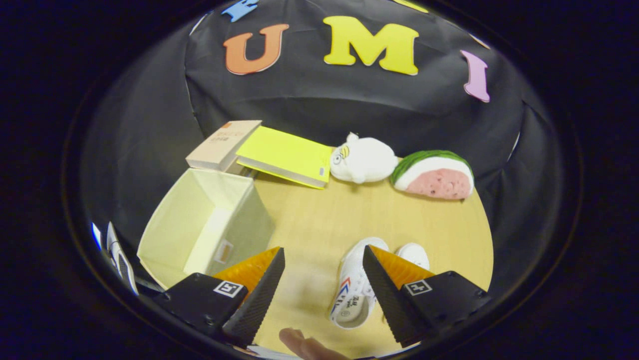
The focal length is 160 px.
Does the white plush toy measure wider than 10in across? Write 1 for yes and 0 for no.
0
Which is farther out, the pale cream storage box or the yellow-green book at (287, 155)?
the yellow-green book
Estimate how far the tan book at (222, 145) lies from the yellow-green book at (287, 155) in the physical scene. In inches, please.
around 8.6in
